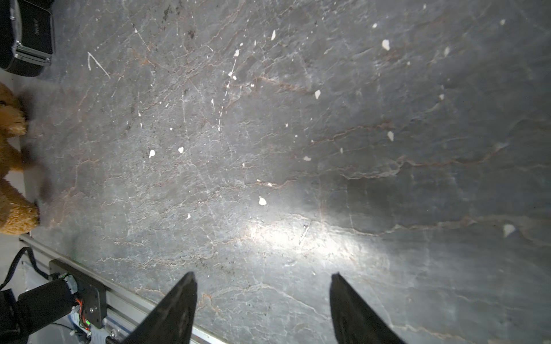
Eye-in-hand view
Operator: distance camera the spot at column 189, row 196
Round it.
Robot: 9 in
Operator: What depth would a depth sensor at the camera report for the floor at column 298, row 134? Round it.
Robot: 6 in
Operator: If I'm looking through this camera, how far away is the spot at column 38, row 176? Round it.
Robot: 16 in
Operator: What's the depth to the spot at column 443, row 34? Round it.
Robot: 5 in
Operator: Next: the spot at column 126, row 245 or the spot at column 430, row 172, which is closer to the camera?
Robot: the spot at column 430, row 172
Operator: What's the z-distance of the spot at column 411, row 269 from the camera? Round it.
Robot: 5 in
